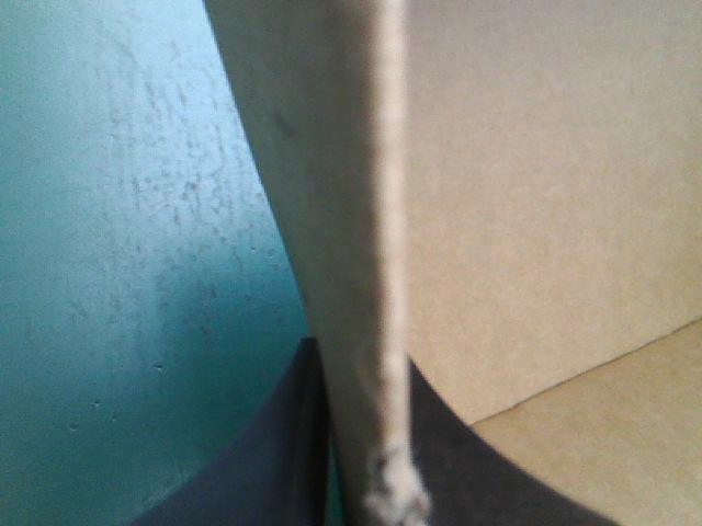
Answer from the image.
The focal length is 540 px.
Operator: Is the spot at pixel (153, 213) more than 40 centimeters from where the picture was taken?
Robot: no
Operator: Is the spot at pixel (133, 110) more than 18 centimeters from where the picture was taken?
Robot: yes
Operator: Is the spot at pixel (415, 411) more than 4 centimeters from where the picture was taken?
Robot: yes
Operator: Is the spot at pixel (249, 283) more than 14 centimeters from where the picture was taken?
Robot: yes
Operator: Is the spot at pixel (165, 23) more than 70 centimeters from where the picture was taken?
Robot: no
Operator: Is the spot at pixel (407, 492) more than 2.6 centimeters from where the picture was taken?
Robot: yes
